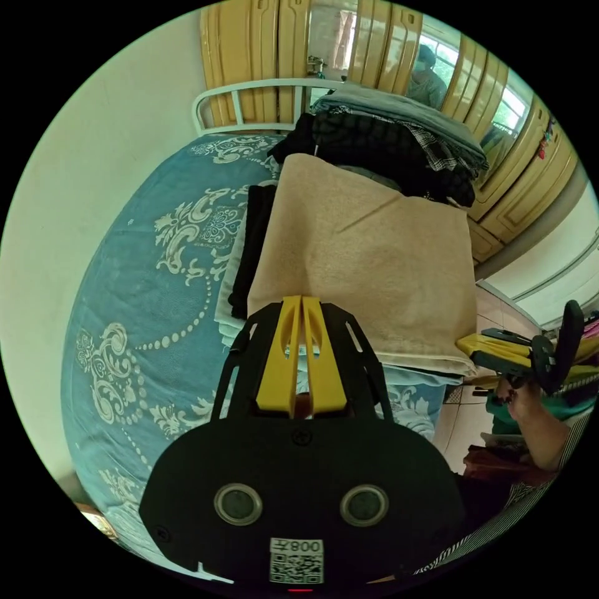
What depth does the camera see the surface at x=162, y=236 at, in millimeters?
The camera is 335 mm from the surface at x=162, y=236.
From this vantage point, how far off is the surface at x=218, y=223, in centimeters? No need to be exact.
Around 36 cm.
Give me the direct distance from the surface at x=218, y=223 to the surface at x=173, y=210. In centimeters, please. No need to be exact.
My estimate is 17 cm.
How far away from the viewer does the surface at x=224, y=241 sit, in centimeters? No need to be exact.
Somewhere near 34 cm.
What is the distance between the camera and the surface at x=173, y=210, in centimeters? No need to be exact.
It's 36 cm away.
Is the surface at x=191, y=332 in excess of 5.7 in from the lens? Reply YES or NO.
YES.
